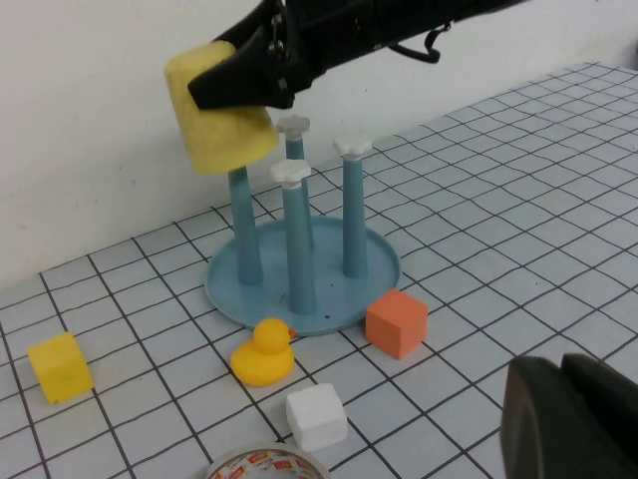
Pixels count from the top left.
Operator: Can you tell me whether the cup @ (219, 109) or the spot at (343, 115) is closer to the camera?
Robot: The cup @ (219, 109).
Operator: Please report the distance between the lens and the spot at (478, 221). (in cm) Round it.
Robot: Its depth is about 67cm.
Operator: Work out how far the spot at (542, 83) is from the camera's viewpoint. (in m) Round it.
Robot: I'd estimate 1.03m.
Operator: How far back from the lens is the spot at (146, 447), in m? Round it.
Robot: Maybe 0.43m.
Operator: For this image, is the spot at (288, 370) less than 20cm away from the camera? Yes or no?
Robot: No
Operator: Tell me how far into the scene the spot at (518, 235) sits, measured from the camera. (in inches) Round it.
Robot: It's 25in away.
